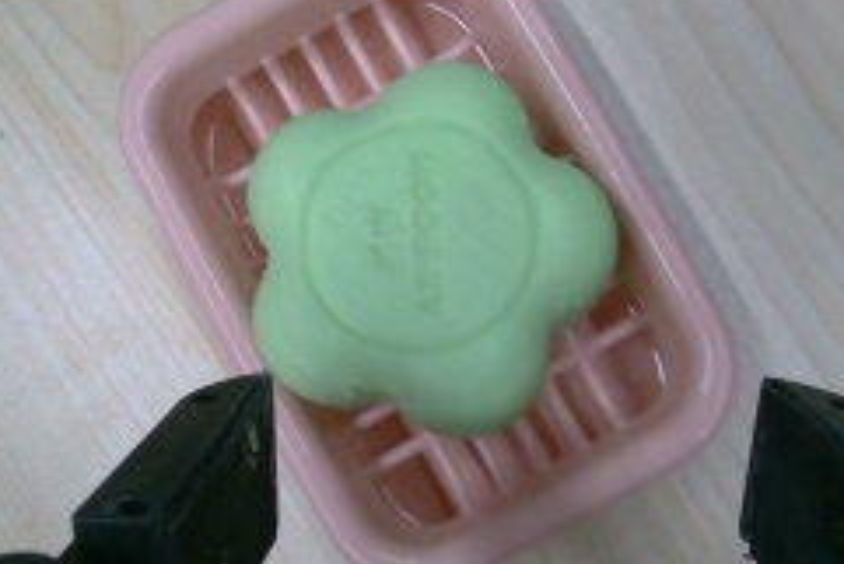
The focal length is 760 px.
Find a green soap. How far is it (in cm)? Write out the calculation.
Position in the image: (432, 243)
Edge pixels: (285, 124), (540, 379)
Size in the image = sqrt((540 - 285)**2 + (379 - 124)**2) = 361 px
Real size ~ 6.2 cm
Distance = focal length * real size / size in the image = 760 * 6.2 / 361 = 13.1 cm
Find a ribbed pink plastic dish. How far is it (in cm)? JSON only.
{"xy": [677, 320], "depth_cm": 13.9}
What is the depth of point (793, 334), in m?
0.170
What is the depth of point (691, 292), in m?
0.138
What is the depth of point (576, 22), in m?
0.175
